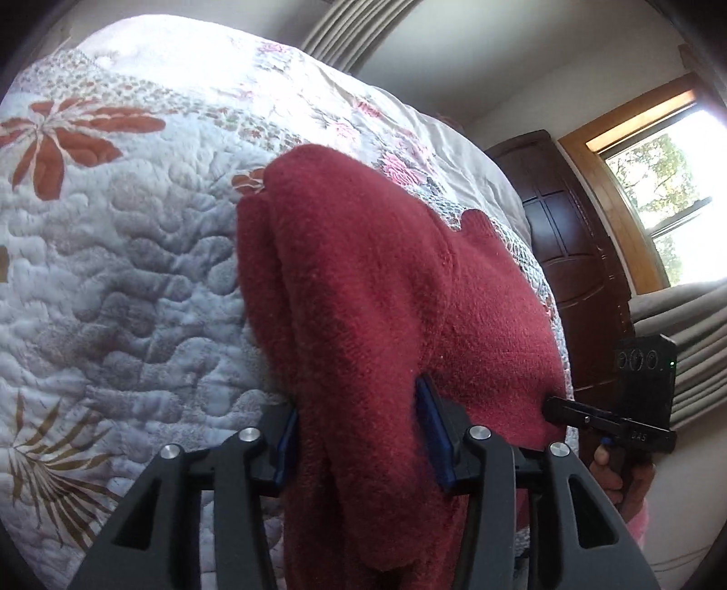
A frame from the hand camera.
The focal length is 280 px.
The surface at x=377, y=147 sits 26.3 in from the camera.
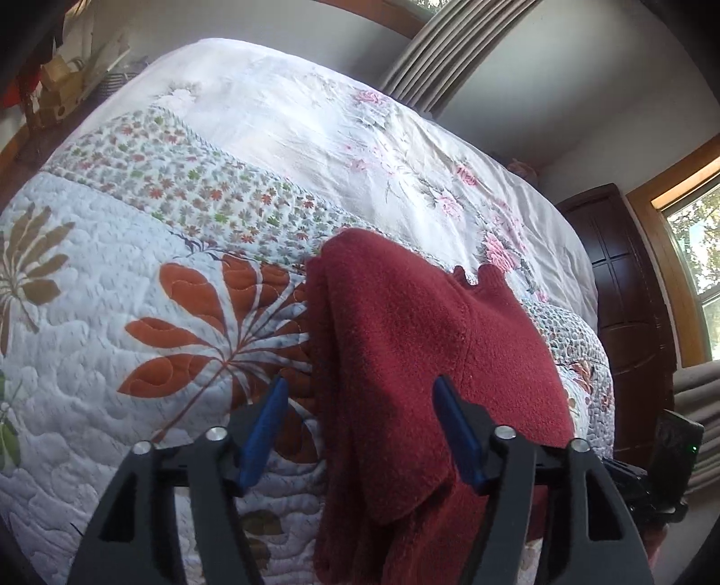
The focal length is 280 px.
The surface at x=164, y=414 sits 4.2 in from the camera.
